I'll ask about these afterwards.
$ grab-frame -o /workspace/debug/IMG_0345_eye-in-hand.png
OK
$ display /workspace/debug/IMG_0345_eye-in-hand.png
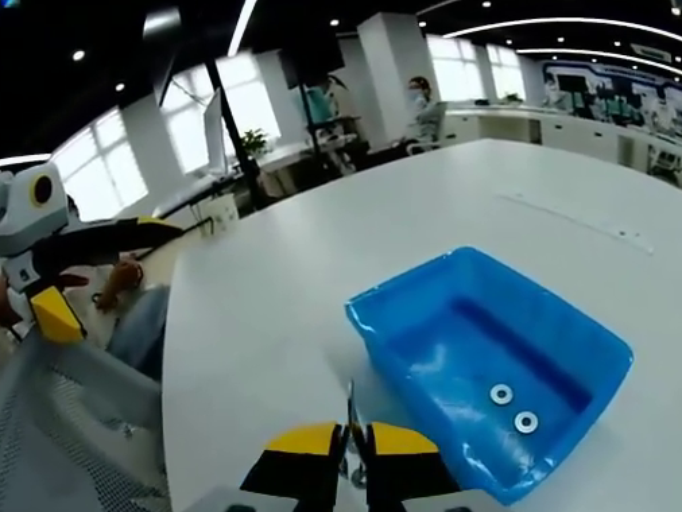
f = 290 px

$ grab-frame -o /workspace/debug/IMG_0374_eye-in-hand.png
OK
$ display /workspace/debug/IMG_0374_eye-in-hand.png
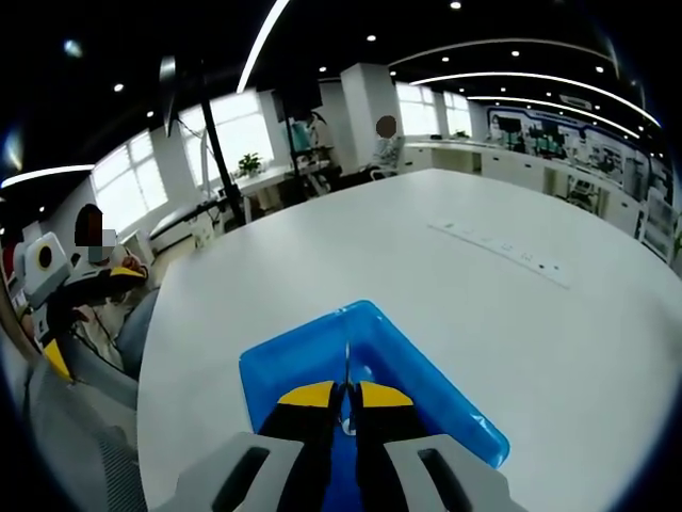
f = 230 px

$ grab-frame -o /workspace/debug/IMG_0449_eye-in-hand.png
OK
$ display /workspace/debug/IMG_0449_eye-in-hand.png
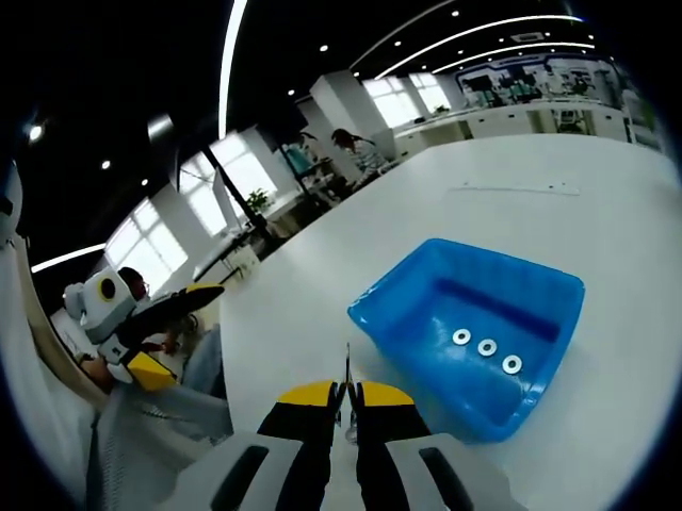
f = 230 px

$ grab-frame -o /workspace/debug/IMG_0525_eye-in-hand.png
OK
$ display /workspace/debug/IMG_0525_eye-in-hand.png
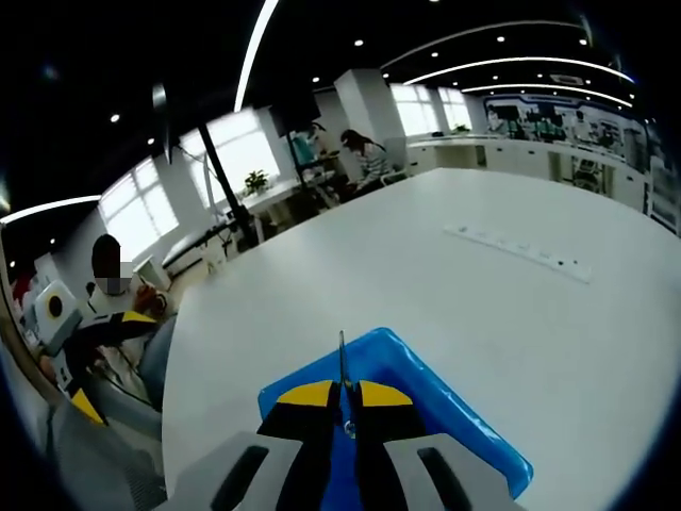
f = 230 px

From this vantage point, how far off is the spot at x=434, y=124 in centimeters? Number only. 449
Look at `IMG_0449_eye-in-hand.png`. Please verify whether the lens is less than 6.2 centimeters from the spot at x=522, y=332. no
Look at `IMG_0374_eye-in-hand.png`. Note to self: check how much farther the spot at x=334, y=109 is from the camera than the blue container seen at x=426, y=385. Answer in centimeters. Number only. 347
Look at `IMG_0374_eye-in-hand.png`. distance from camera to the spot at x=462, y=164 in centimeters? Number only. 284
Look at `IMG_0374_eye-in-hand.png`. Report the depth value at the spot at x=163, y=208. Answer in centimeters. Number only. 296
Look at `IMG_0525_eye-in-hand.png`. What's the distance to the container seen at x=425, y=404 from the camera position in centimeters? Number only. 15
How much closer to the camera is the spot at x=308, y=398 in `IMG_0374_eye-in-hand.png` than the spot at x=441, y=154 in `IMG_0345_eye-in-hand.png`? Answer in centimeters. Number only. 74
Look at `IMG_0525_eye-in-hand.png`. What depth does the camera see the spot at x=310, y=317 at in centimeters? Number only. 31
